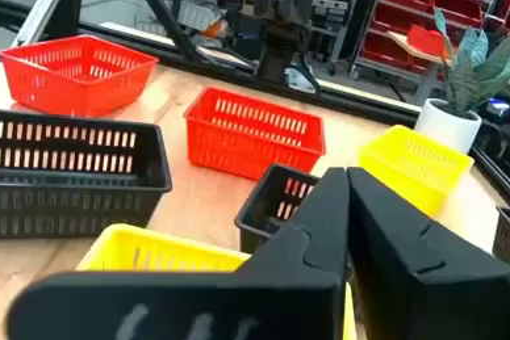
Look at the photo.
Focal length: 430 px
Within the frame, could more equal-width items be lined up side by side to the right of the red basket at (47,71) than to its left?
yes
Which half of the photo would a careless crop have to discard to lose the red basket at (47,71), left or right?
left
